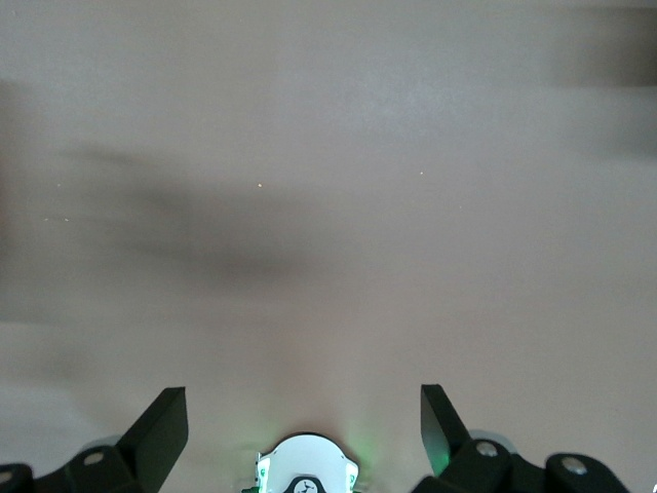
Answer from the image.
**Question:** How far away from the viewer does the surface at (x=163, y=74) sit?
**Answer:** ~57.2 centimetres

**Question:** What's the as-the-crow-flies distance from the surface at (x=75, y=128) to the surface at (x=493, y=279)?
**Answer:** ~69.5 centimetres

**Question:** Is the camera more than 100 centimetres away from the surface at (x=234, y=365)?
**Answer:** No

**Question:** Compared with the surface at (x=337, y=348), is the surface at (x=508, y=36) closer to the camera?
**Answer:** Yes

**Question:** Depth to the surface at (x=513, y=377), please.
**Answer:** ~70.3 centimetres

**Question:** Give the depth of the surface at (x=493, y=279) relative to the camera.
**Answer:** ~65.3 centimetres

